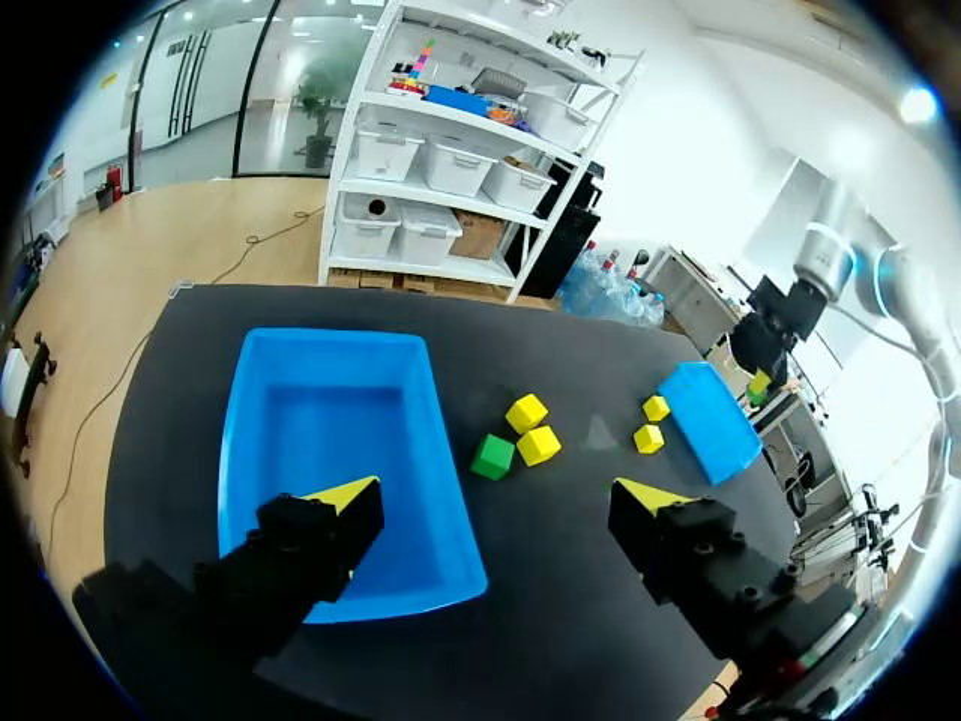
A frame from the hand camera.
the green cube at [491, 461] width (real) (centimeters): 3.5
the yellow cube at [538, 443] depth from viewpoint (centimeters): 31.9
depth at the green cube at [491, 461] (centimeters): 28.5
